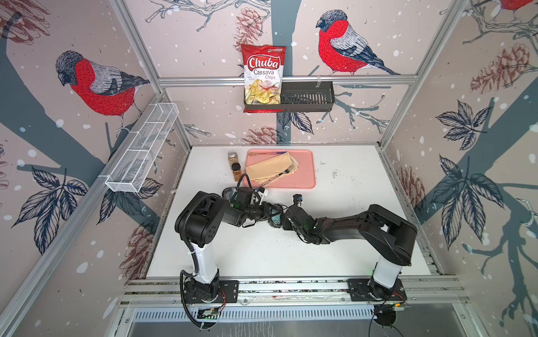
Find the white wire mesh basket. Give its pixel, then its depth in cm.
(158, 119), 91.0 cm
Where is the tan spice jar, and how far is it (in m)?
(232, 156), 1.048 m
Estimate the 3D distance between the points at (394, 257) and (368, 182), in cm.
63.2
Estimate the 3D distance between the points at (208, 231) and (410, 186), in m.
1.00
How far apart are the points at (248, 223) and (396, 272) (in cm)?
53.4
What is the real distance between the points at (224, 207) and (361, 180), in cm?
78.3
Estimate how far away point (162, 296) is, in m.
0.74
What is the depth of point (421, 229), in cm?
94.5
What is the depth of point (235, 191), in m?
0.81
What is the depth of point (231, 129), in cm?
119.0
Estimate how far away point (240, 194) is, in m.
0.80
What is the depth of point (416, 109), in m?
1.01
